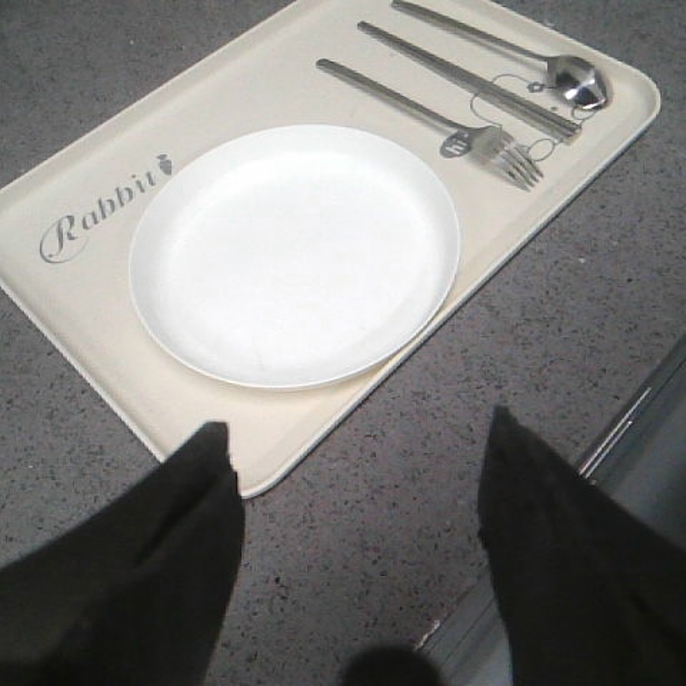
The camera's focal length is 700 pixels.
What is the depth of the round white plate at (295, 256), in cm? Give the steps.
True span ~ 18.2 cm
Edge pixels: (130, 257), (458, 257)
Span in the image = 458 - 130 = 328 px
Distance = focal length * true span / span in the image = 700 * 18.2 / 328 = 38.8 cm
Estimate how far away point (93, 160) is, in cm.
46.2
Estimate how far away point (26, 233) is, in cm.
43.1
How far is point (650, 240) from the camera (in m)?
0.40
